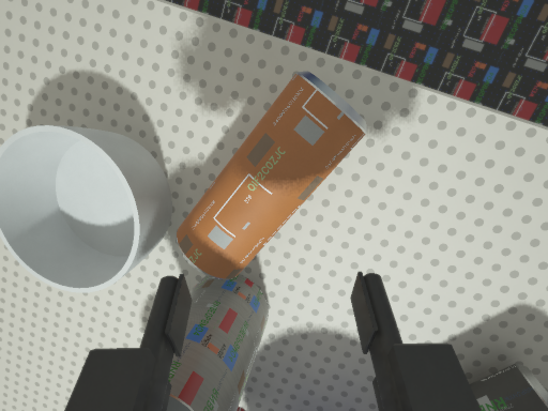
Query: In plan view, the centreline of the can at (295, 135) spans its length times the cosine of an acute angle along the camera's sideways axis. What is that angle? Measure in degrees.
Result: 51
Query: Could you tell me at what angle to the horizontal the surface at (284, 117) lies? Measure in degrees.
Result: 32
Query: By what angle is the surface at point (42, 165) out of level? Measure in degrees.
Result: 83
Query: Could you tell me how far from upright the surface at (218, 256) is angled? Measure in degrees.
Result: 72
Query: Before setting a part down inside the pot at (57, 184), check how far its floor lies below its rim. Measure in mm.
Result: 46
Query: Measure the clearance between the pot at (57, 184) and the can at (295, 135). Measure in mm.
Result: 18
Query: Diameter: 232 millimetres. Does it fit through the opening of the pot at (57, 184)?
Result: no
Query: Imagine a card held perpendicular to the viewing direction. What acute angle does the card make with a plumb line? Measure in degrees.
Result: 72
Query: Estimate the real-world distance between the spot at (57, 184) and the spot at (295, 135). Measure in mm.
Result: 214
